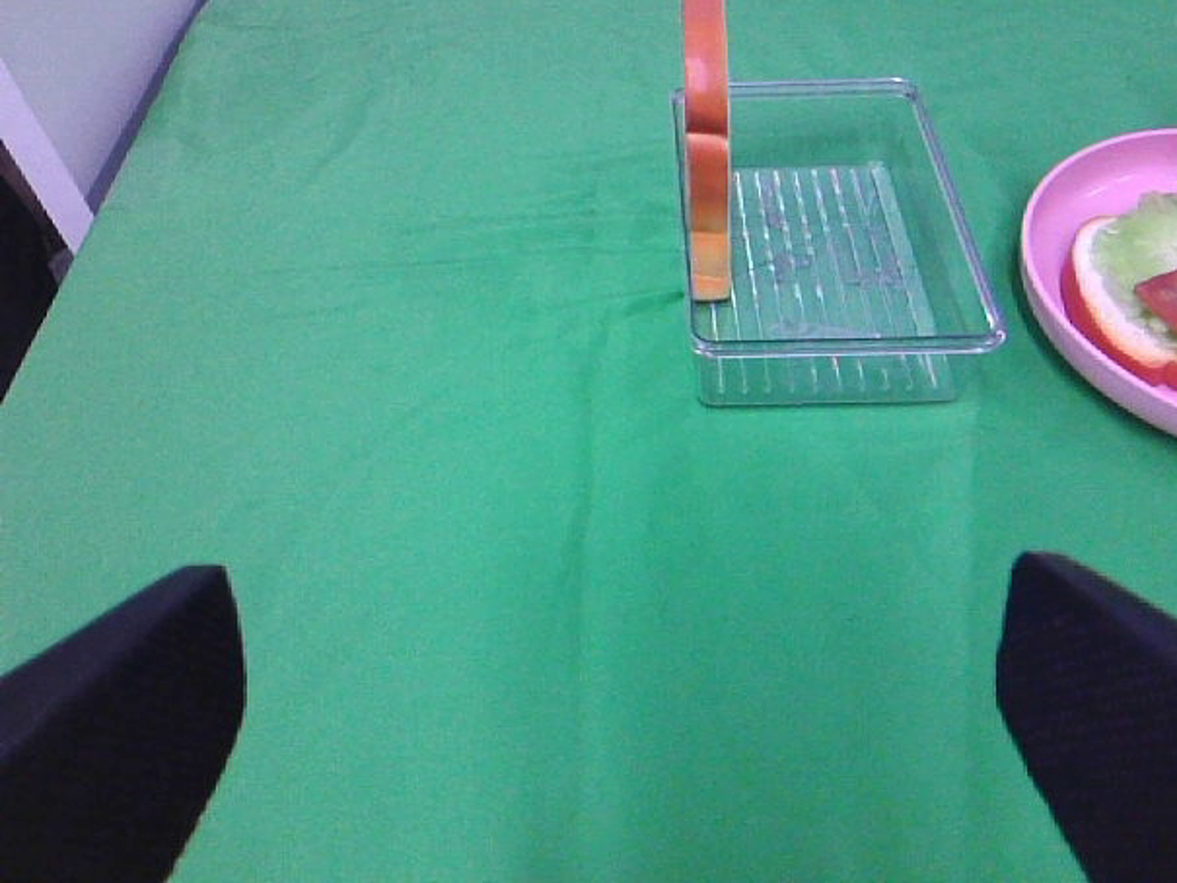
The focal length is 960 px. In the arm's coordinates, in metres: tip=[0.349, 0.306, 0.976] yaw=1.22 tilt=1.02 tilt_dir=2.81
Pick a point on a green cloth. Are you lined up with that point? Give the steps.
Green cloth: at (586, 625)
Where the gripper would land, going straight down: below the picture
Offset right in the picture ≈ -0.013 m
Offset up in the picture ≈ 0.105 m
Picture right, in the arm's axes = (cos(yaw), sin(yaw)) = (cos(1.22), sin(1.22)) = (0.344, 0.939)
Picture up, in the arm's axes = (-sin(yaw), cos(yaw)) = (-0.939, 0.344)
Move = offset right × picture right + offset up × picture up = -0.013 × (0.344, 0.939) + 0.105 × (-0.939, 0.344) = (-0.103, 0.024) m
New position = tip + move = (0.349, 0.306) + (-0.103, 0.024) = (0.246, 0.330) m
Length of the move = √((-0.103)² + 0.024²) = 0.106 m
Lined up (within 0.02 m)? 0.106 ≥ 0.02, so no
